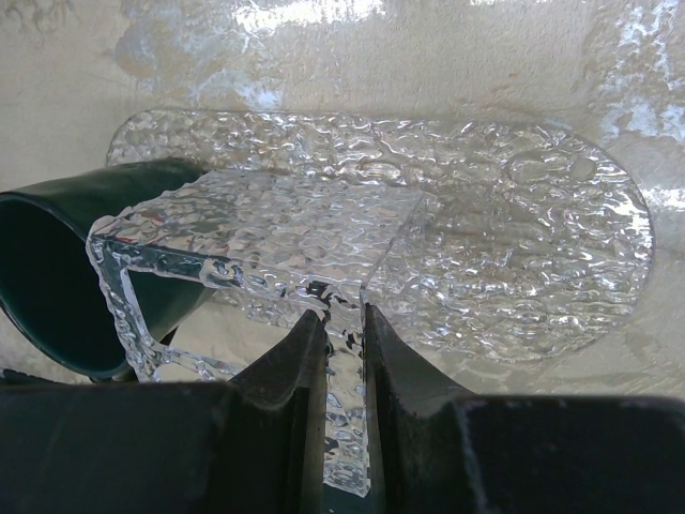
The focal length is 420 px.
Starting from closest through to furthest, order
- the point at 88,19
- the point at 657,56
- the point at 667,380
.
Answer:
the point at 657,56 → the point at 667,380 → the point at 88,19

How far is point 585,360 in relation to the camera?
20.0 centimetres

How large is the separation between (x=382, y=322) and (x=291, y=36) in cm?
13.9

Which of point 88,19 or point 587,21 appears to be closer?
point 587,21

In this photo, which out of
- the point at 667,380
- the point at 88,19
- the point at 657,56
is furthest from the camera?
the point at 88,19

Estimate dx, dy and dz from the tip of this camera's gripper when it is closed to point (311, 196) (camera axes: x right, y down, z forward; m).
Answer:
(-0.016, -0.047, 0.033)

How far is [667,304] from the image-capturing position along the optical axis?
0.18m

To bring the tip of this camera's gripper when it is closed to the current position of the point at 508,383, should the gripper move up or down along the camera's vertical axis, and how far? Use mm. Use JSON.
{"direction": "down", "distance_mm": 45}

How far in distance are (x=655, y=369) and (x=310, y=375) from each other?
7.20 inches

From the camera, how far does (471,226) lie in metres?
0.19

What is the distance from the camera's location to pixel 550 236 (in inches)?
7.13

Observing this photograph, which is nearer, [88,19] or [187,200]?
[187,200]

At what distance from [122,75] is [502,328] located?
0.24 metres

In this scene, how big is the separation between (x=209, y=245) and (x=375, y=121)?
3.75 inches

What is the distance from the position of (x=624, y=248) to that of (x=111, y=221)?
0.663 feet

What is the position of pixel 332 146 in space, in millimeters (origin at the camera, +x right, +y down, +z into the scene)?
(-9, -56, 200)

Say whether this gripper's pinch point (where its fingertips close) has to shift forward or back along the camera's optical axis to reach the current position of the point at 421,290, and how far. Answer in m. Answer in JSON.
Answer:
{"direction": "forward", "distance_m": 0.065}

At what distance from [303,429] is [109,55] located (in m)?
0.24

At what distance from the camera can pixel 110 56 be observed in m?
0.22

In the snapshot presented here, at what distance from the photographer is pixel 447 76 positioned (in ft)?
0.56

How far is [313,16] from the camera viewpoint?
17.9cm

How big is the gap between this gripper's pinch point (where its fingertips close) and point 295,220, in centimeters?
4.0

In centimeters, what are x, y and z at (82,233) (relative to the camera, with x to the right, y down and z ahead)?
(-10.0, -1.1, 15.6)

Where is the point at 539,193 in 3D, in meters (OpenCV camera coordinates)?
(0.079, -0.029, 0.176)

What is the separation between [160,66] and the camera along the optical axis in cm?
21.6

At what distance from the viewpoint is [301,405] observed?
6.6 cm
